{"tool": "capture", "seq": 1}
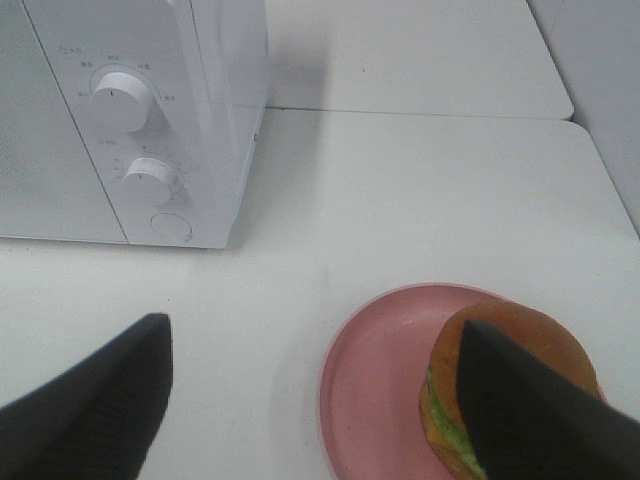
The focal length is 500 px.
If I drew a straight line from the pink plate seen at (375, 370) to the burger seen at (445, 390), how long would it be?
roughly 88 millimeters
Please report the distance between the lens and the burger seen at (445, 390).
roughly 313 millimeters
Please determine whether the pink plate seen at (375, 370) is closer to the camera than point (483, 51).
yes
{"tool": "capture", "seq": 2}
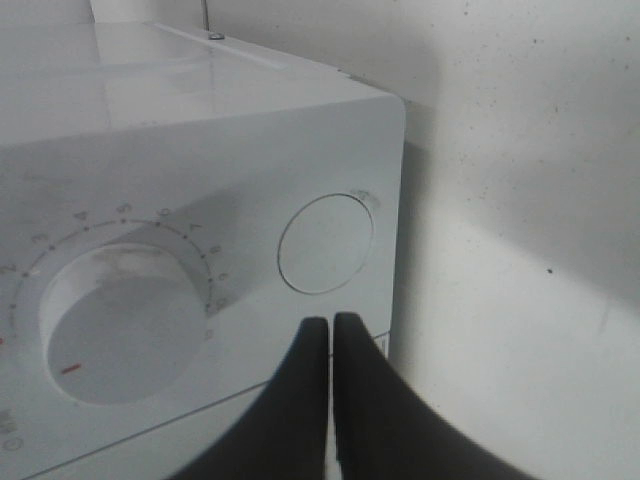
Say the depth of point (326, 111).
roughly 140 millimeters
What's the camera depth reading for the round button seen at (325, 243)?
roughly 152 millimeters
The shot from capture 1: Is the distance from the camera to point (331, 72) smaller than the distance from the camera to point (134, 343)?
no
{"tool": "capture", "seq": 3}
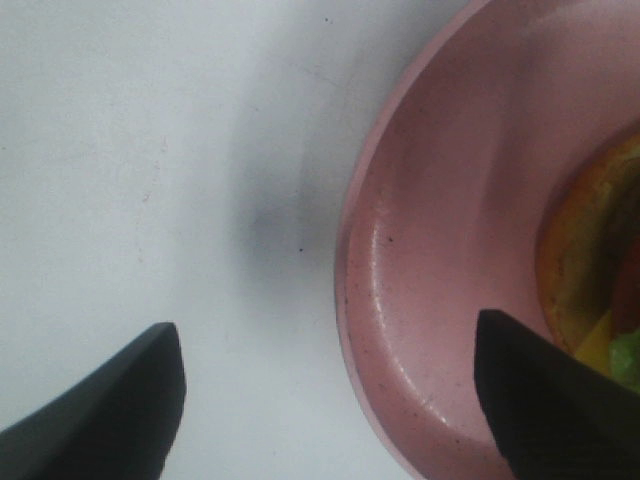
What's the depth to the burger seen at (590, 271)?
roughly 161 millimeters
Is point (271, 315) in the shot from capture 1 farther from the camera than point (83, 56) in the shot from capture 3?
yes
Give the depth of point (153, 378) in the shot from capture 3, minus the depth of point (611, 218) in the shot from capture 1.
-393 millimeters
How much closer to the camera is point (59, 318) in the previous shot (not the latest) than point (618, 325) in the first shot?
311 millimeters
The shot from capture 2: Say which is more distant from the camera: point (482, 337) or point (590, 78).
point (482, 337)
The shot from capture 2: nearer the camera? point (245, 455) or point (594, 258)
point (245, 455)
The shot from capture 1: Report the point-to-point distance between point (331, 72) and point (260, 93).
roughly 150 millimeters
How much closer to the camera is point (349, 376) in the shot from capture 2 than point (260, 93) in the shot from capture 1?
466 millimeters
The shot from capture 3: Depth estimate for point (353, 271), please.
roughly 164 millimeters
